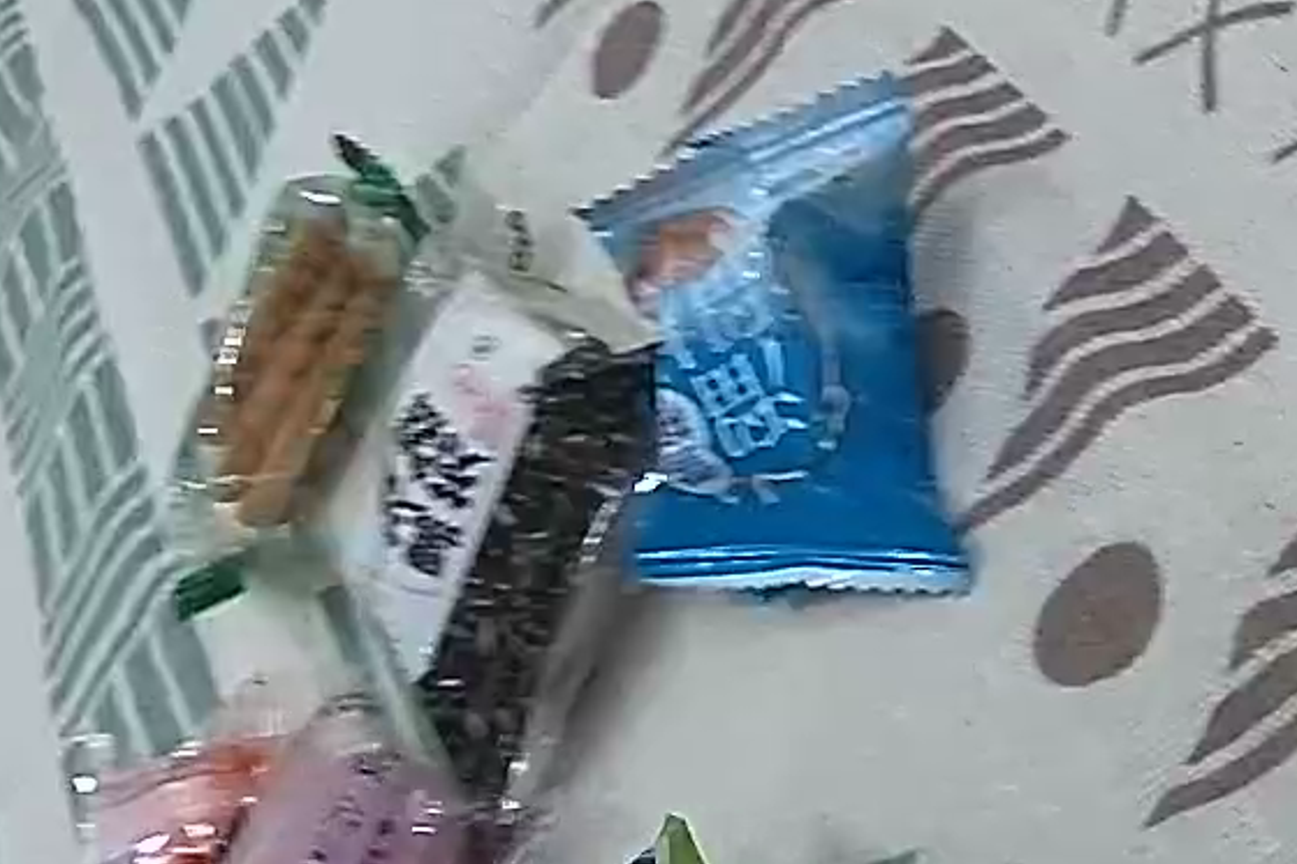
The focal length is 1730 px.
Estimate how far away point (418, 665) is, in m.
0.225
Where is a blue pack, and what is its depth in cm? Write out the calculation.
Location: (756, 242)
Opposite edges: (741, 131), (802, 588)
Span in pixels = sqrt((802 - 741)^2 + (588 - 131)^2) = 461 px
Actual span: about 5.5 cm
Distance = focal length * actual span / span in pixels = 1730 * 5.5 / 461 = 20.6 cm
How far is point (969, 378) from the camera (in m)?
0.207
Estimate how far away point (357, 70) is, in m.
0.323
